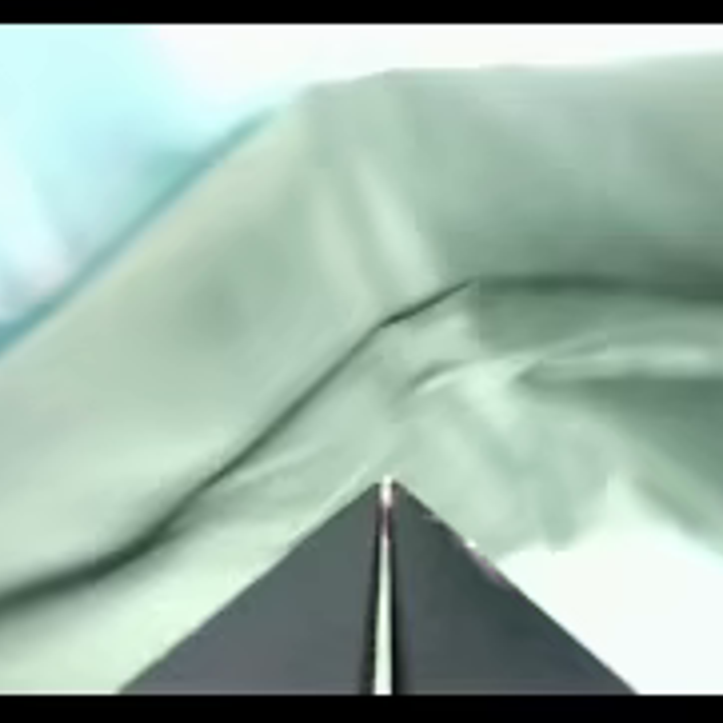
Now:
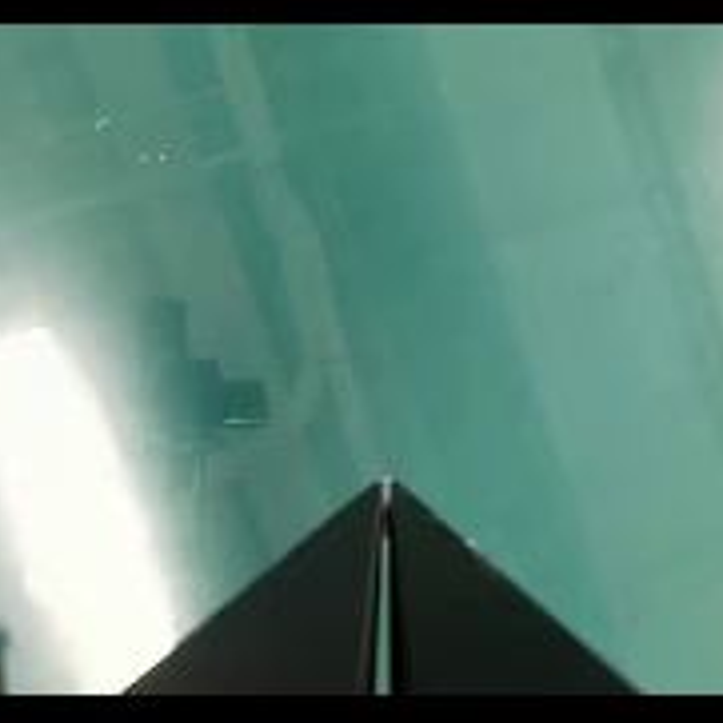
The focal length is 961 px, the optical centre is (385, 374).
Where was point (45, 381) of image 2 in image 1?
out of view
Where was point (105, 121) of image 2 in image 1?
out of view
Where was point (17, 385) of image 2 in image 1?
out of view
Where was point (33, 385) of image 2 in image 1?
out of view
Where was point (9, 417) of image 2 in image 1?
out of view
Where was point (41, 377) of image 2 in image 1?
out of view
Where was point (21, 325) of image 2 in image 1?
out of view
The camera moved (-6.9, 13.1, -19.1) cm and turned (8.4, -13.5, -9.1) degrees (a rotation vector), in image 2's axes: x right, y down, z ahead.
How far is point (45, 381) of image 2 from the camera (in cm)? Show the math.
Match in image 1: out of view, so can't triangulate
Depth by eye ~ 43.2 cm
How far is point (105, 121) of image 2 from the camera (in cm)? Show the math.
Match in image 1: out of view, so can't triangulate
Depth by eye ~ 43.2 cm
